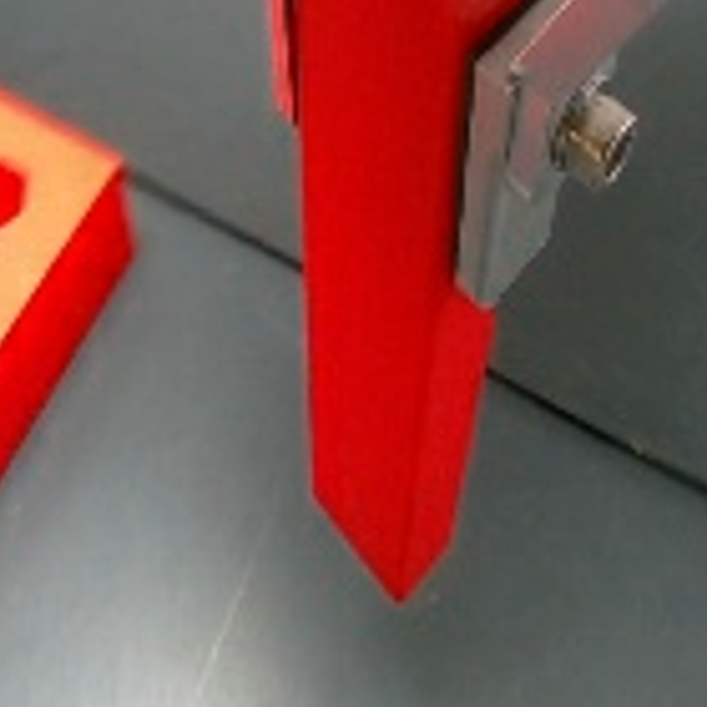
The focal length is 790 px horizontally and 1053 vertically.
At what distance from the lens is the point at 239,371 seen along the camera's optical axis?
0.384 m

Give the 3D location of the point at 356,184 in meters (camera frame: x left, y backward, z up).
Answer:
(-0.001, -0.152, 0.025)

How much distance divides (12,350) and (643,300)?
0.278m

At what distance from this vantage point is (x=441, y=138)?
128mm

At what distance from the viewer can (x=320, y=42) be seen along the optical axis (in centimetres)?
14.0

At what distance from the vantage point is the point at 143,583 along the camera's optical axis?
340mm

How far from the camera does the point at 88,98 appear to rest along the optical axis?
42.4 centimetres

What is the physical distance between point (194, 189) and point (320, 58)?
283mm

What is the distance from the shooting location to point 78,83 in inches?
16.73

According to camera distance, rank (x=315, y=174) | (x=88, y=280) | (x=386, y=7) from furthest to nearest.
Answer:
(x=88, y=280), (x=315, y=174), (x=386, y=7)

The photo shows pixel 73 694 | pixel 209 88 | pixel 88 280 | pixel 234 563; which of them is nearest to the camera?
pixel 73 694

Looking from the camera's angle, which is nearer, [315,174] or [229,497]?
[315,174]

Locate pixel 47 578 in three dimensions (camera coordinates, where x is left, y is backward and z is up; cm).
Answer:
(13.0, -33.9, -7.1)

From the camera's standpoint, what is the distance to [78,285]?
36.9cm

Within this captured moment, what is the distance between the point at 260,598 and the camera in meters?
0.339

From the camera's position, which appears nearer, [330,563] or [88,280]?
[330,563]

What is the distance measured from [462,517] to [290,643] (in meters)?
0.087

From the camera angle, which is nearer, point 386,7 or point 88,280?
point 386,7

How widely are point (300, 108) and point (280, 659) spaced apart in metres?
0.219

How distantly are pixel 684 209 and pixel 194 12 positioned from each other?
0.248 m

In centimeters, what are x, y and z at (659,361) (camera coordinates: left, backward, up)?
(-13.9, -35.6, -0.2)

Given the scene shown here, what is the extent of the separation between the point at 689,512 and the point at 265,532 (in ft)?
0.637

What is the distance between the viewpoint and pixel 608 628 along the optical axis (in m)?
0.339
